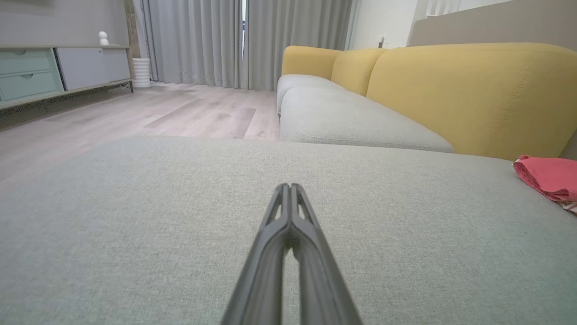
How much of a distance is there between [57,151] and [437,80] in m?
1.858

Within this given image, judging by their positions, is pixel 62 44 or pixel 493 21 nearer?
pixel 493 21

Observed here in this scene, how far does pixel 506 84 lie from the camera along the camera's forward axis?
63.1 cm

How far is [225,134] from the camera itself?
1.603m

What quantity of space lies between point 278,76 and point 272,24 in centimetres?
69.6

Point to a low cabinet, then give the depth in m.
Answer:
(41,71), 1.484 m

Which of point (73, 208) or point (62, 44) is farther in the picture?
point (62, 44)

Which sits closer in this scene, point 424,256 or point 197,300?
point 197,300

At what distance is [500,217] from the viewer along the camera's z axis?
0.282m

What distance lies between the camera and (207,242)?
0.695 ft

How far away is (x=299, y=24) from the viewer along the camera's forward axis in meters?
3.277

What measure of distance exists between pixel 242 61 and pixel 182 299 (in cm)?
372.2

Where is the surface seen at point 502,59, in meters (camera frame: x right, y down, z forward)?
(0.649, -0.313, 0.658)

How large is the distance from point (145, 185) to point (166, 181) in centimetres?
2.5

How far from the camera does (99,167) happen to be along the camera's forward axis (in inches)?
12.98

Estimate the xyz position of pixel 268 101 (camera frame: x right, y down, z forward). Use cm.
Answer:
(-24.7, -75.8, 281.5)

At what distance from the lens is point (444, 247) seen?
23.0cm

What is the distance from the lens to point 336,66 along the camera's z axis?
8.260 feet
